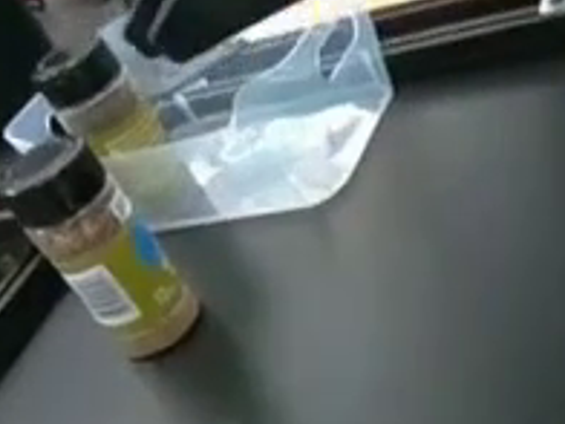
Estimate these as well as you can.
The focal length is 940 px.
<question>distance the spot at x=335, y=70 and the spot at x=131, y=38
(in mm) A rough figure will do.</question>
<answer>roughly 245 millimetres</answer>
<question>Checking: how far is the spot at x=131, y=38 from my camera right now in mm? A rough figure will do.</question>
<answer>About 278 millimetres.</answer>
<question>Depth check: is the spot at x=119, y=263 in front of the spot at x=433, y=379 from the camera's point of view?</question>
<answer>no</answer>
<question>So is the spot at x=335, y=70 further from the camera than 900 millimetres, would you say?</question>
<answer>no</answer>
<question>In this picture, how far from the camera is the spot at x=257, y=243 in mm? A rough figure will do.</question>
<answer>506 millimetres or so.</answer>
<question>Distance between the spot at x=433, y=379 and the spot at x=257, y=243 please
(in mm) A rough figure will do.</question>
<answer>Roughly 168 millimetres in a straight line.</answer>
